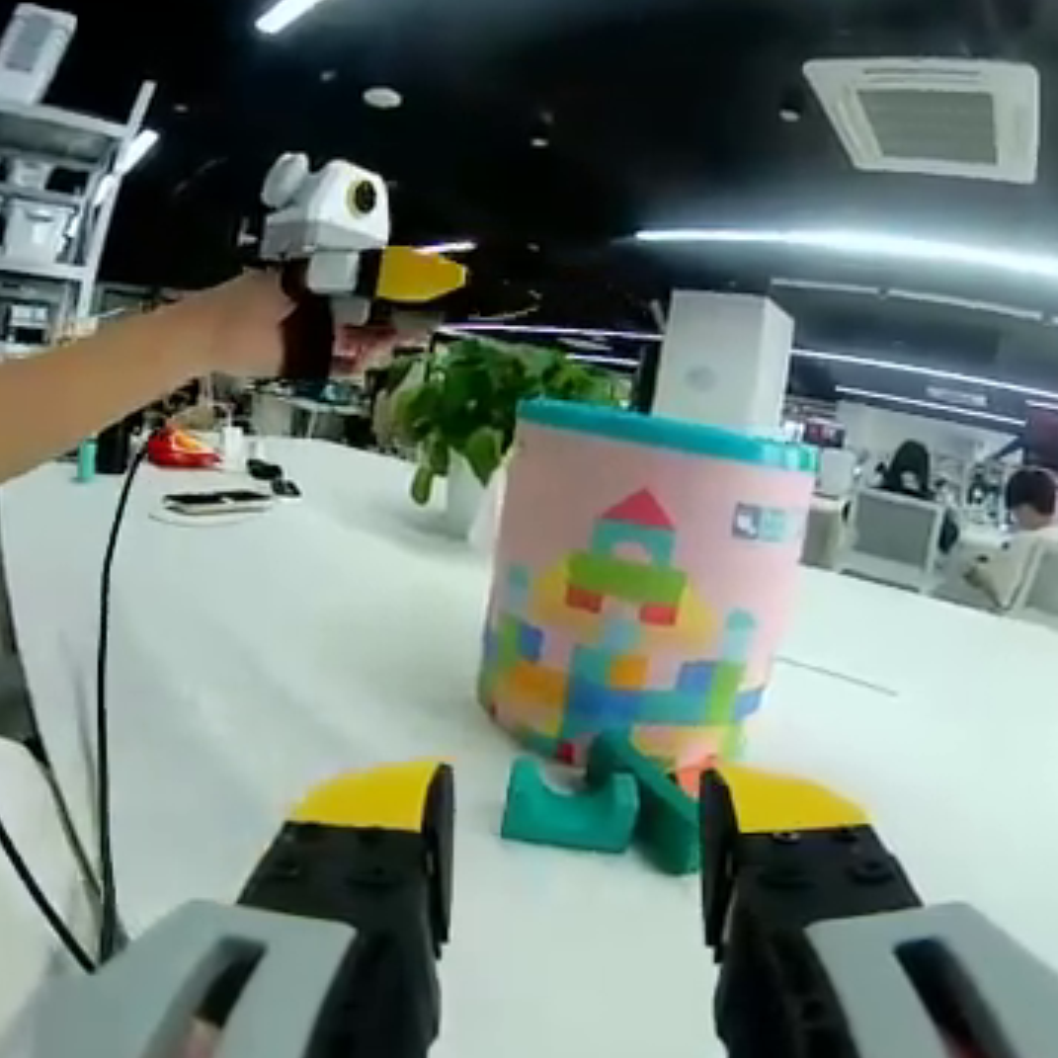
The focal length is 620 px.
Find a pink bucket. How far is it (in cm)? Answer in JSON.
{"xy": [641, 606], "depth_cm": 32.3}
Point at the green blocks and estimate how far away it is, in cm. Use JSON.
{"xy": [600, 804], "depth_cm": 26.5}
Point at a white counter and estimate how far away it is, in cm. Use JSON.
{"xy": [1009, 774], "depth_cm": 33.5}
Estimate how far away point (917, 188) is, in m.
2.79
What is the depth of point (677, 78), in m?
2.50
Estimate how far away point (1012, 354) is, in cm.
456.2
